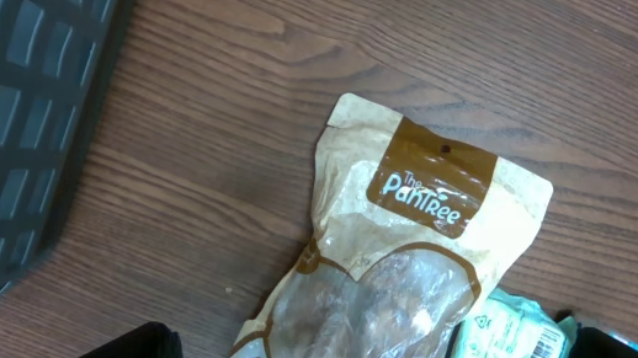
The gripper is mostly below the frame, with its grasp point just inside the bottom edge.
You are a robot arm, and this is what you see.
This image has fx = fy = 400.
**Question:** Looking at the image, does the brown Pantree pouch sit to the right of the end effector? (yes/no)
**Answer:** Yes.

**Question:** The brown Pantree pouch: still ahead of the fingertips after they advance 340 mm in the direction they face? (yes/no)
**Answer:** No.

